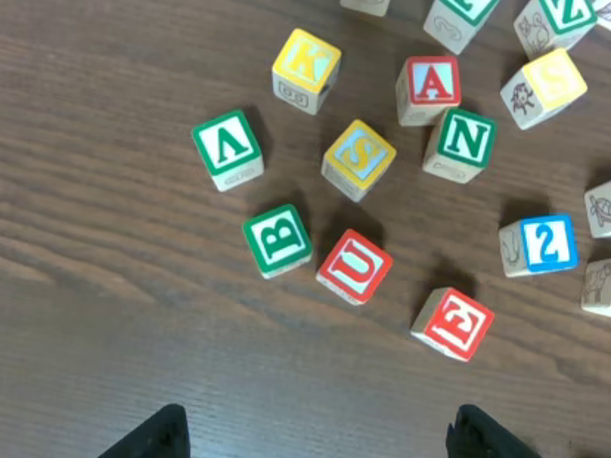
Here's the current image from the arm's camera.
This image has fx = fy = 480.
Which direction, right or left, should a viewer glance to move from the separate green-bordered cube located at (228,145) over to the red-bordered cube located at (359,263) in this picture?
a. right
b. left
a

In a top-to-bottom list of what's in the photo, would the separate green-bordered cube located at (228,145) be placed after the wooden letter block located at (306,68)?
a. yes
b. no
a

Viewing this image upside down (turned, not mirrored), which side of the red-bordered cube located at (359,263) is the separate green-bordered cube located at (228,145) on, right or left?
a. left
b. right
b

